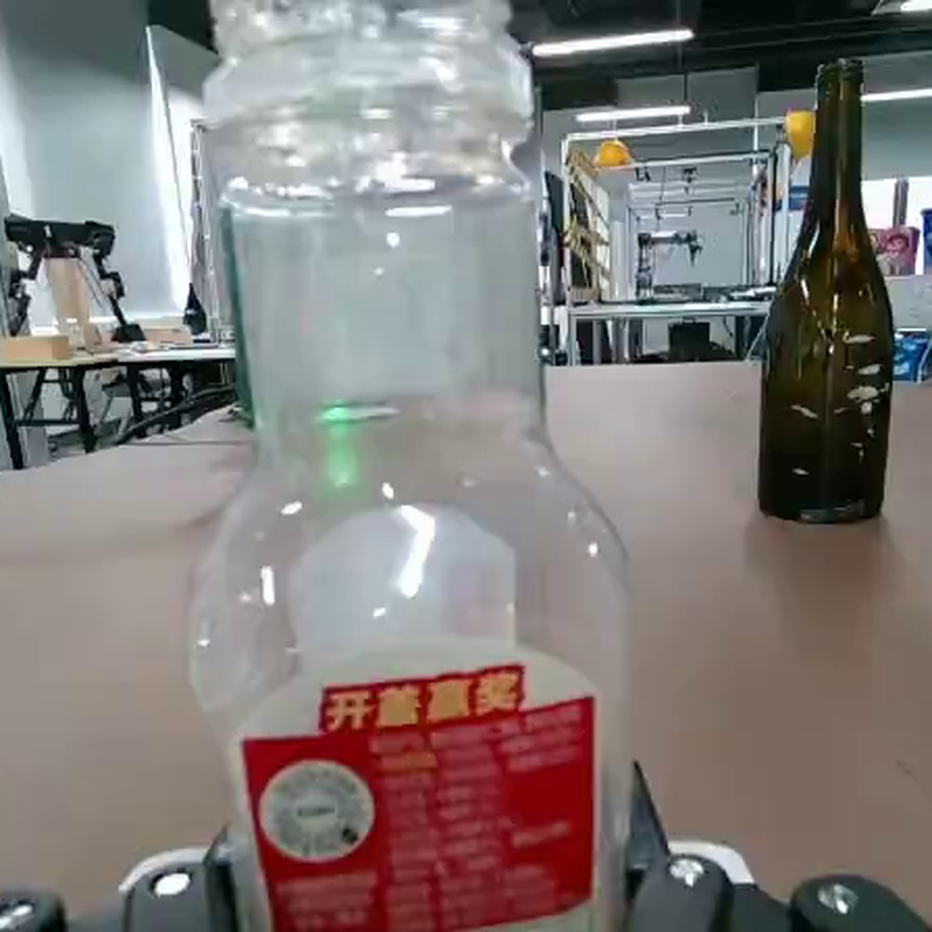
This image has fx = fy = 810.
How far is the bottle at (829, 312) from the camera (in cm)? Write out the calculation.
Real size ≈ 29.5 cm
Endpoints: (821, 523), (840, 61)
Apparent size = √((840 - 821)² + (523 - 61)²) = 462 px
Distance from the camera = focal length · real size / apparent size = 810 · 29.5 / 462 = 51.7 cm
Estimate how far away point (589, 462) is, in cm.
76.9
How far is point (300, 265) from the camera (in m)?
0.101
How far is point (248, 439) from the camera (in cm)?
98.5
